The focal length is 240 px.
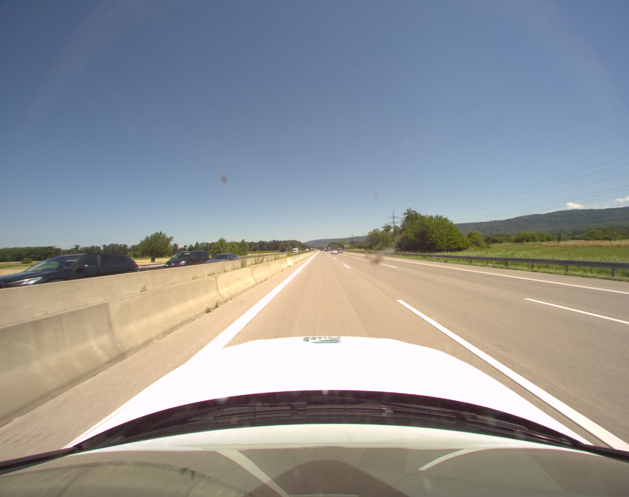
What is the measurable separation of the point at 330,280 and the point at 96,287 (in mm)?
8307

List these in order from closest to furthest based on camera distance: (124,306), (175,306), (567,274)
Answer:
(124,306), (175,306), (567,274)

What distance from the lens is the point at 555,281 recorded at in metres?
9.89

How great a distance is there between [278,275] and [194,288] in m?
8.15

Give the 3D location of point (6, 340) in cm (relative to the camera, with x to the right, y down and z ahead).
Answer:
(-306, 90, 231)

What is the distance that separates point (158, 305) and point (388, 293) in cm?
639

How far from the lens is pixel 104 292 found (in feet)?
18.7

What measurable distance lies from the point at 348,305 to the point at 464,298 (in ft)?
11.6

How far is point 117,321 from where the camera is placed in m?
3.56

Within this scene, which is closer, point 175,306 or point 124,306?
point 124,306

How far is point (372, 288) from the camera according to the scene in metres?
8.89

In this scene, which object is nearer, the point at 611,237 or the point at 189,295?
the point at 189,295

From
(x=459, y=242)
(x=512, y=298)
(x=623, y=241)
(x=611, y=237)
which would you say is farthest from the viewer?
(x=611, y=237)

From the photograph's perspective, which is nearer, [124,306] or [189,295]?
[124,306]

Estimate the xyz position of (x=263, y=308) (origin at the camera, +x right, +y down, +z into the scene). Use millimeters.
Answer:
(-1449, 1575, 6138)

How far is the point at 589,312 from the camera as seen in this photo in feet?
17.2

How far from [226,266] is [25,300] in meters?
8.92

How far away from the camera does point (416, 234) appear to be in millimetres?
53989

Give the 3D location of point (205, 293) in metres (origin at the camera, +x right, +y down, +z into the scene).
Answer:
(-2.98, 1.21, 6.19)

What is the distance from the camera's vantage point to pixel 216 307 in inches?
249

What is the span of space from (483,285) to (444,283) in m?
1.35

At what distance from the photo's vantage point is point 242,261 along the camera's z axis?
13.5 meters

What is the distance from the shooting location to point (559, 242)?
7463 centimetres
